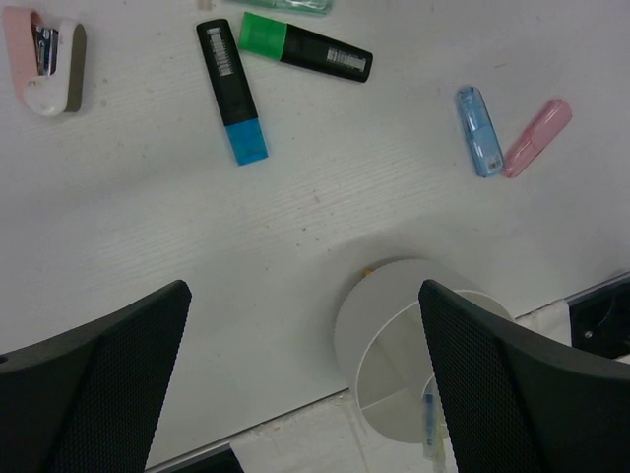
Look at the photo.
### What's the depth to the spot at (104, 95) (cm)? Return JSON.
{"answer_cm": 28.2}

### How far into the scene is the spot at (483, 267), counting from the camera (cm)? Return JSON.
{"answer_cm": 40.9}

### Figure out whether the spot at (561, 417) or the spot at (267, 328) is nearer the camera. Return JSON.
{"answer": "spot at (561, 417)"}

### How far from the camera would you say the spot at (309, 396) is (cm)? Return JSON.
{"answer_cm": 40.8}

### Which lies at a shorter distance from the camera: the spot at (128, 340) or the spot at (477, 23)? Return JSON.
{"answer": "spot at (128, 340)"}

